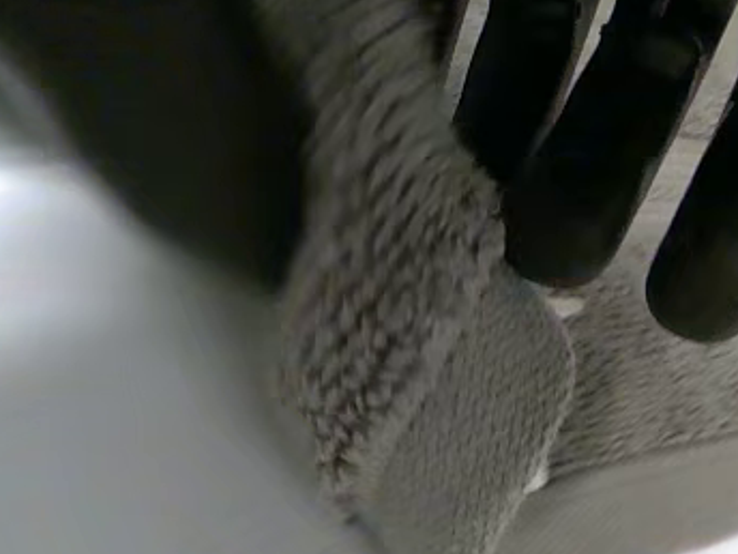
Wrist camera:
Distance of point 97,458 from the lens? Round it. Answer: 4 in
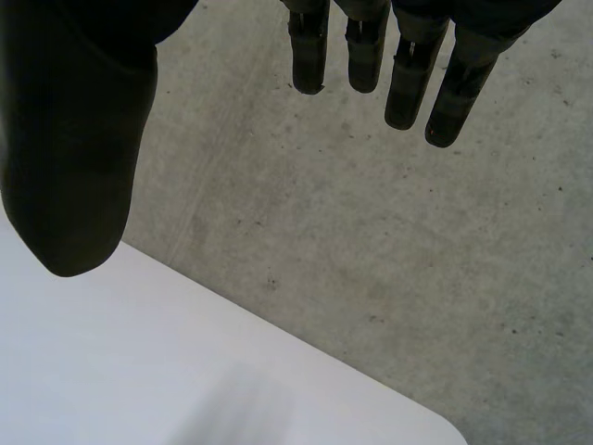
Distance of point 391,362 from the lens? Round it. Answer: 27 in
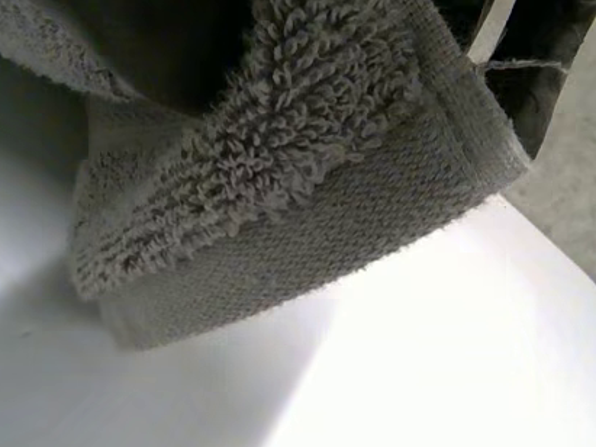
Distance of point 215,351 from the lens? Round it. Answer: 9 in
